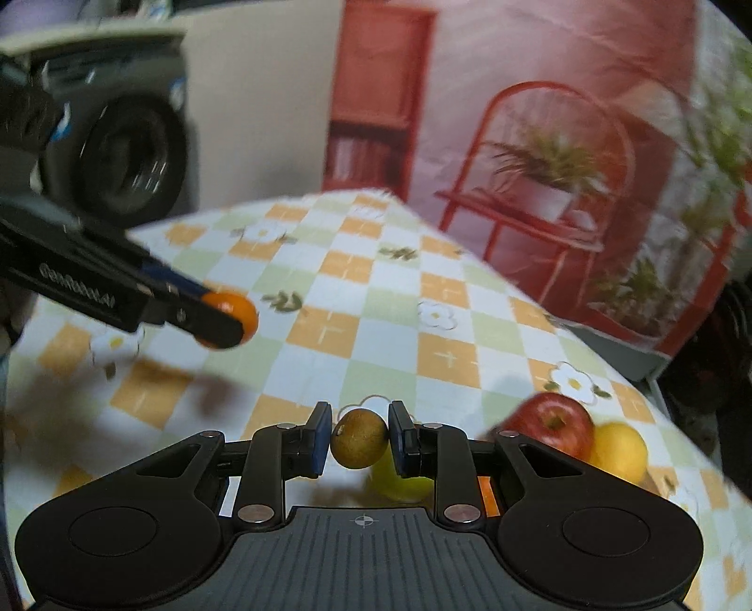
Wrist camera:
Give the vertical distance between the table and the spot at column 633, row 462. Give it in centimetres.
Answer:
~5.7 cm
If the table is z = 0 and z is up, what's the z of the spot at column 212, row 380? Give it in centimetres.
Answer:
~0.0 cm
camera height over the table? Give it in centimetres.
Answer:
~20.0 cm
